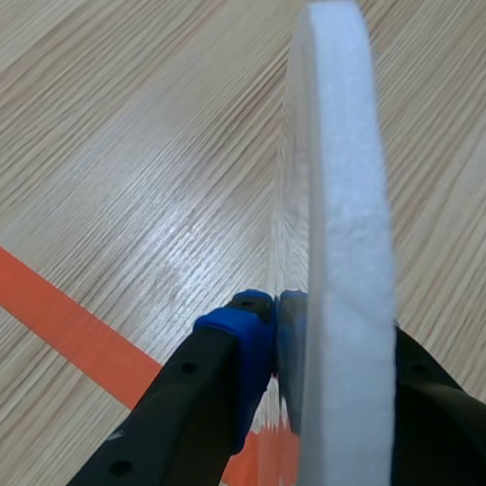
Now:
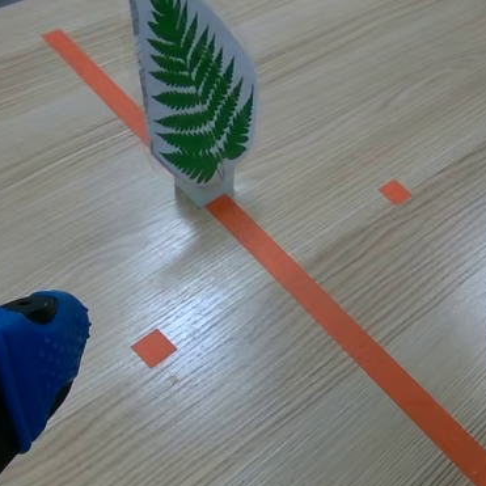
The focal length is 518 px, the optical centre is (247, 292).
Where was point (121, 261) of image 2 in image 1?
out of view
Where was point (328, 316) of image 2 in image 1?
out of view
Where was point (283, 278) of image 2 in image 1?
out of view
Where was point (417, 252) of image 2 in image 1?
out of view
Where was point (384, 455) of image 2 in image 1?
out of view
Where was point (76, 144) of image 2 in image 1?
out of view
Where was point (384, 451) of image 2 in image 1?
out of view
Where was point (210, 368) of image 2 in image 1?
out of view
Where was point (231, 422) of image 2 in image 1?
out of view
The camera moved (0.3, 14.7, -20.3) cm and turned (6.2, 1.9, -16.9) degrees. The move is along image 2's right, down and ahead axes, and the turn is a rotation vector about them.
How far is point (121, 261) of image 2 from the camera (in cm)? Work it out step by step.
In image 1: out of view, so can't triangulate
Estimated depth: about 33.8 cm
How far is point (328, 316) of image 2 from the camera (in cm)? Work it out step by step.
In image 1: out of view, so can't triangulate
Estimated depth: about 32.5 cm
